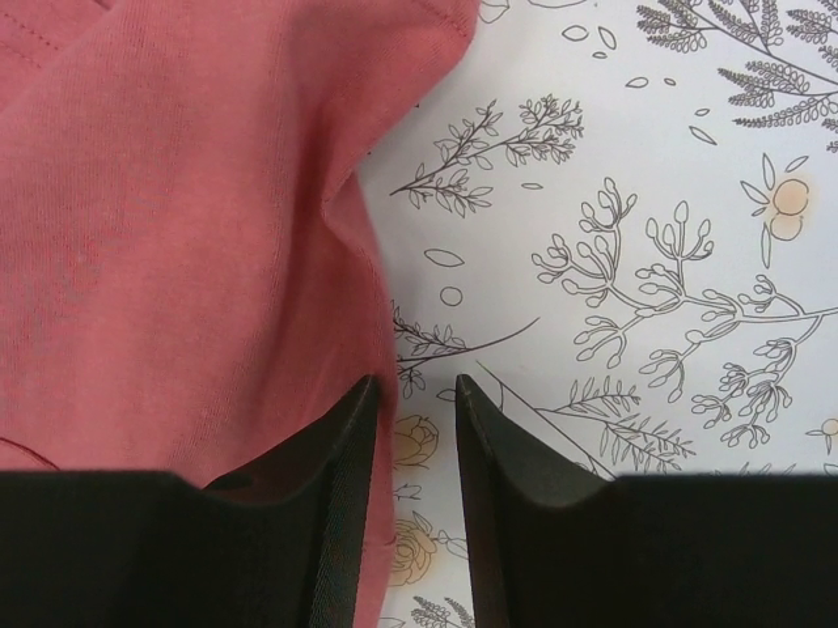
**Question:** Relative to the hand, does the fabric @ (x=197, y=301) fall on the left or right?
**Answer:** left

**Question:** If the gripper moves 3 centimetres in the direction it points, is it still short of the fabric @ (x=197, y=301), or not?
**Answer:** no

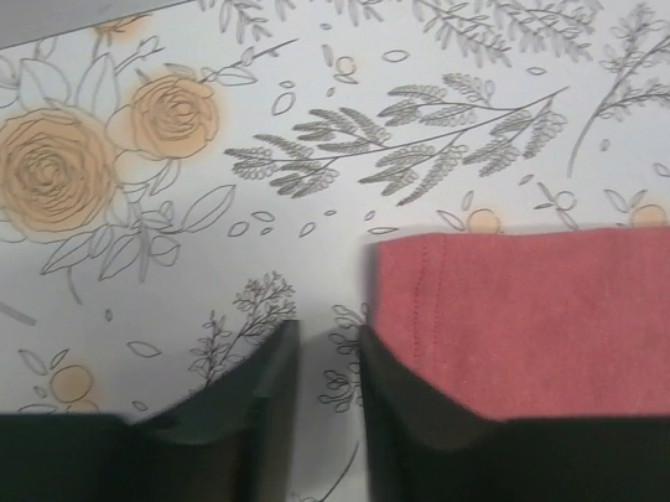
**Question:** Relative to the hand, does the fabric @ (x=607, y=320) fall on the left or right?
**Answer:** right

